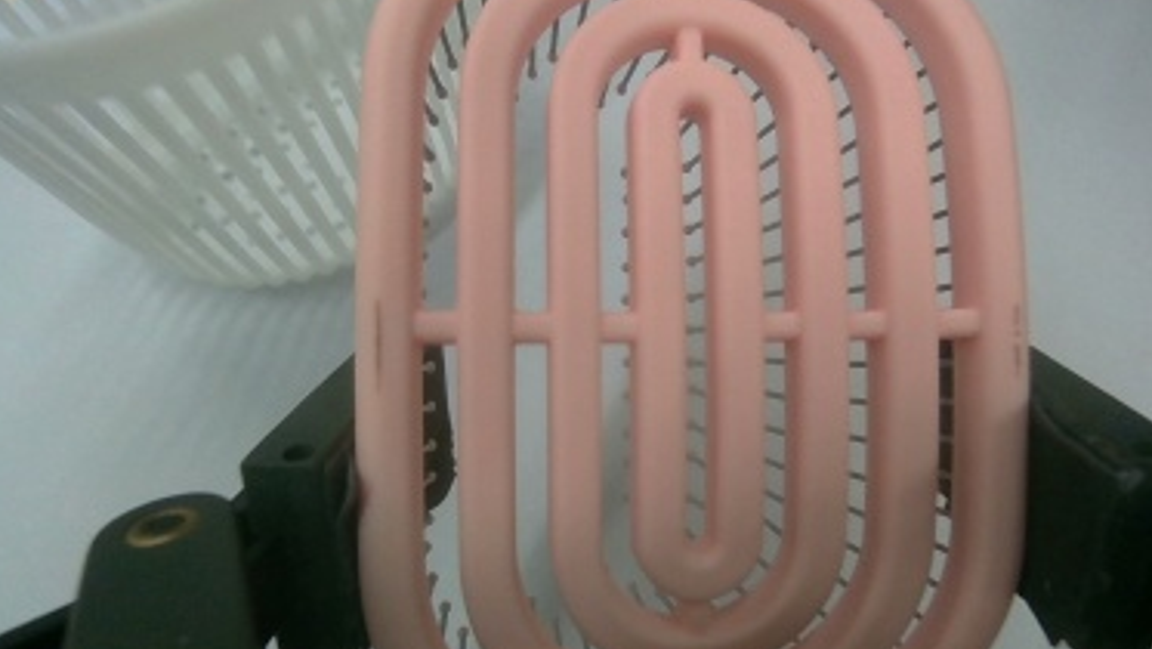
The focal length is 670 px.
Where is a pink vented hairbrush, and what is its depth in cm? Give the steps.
Location: (733, 400)
Edges: (359, 324), (1023, 324)
Size in pixels = 1023 − 359 = 664 px
Real size ≈ 6.4 cm
Depth = focal length × real size ÷ size in pixels = 670 × 6.4 ÷ 664 = 6.5 cm
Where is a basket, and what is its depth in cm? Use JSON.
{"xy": [165, 66], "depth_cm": 11.0}
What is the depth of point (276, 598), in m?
0.07
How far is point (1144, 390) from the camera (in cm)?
18.5
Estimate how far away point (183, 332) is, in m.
0.18
